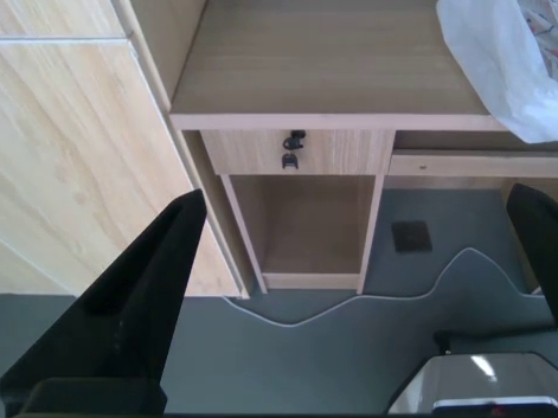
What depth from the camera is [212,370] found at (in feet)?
3.49

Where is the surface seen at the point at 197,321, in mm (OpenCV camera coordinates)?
(-234, 327, 1148)

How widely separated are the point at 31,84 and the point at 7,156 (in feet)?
0.60

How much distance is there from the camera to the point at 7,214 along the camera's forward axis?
2.697ft

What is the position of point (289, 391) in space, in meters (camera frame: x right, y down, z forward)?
(0.028, 0.477, 1.009)

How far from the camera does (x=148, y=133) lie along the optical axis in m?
0.60

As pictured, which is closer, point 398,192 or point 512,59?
point 512,59

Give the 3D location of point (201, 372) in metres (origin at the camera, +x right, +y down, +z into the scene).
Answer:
(-0.205, 0.440, 1.063)

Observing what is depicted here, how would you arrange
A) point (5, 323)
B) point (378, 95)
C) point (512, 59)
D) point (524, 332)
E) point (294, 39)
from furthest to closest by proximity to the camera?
1. point (5, 323)
2. point (524, 332)
3. point (294, 39)
4. point (378, 95)
5. point (512, 59)

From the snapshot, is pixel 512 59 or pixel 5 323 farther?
pixel 5 323

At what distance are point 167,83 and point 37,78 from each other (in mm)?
159

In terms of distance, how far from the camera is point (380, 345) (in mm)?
1052

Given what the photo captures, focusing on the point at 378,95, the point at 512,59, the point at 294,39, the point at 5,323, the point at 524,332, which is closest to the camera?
the point at 512,59

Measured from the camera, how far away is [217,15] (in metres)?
0.72

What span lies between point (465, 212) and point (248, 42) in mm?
955

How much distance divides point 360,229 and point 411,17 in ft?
1.72

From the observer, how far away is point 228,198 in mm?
837

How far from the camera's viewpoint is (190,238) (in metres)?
0.12

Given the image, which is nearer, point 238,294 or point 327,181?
point 238,294

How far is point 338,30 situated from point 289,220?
1.983ft

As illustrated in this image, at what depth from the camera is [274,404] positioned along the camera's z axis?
997mm

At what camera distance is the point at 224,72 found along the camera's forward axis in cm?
62.1

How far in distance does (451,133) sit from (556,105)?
19.4cm
